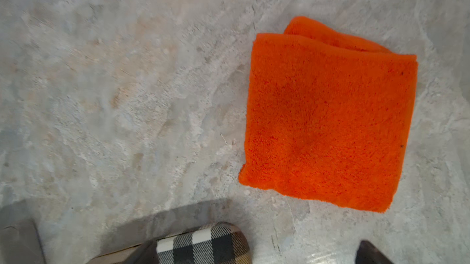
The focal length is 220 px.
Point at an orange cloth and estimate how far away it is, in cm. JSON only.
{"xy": [333, 88], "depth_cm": 20.0}
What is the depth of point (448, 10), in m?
0.221
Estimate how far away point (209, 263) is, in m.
0.190
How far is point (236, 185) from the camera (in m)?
0.225
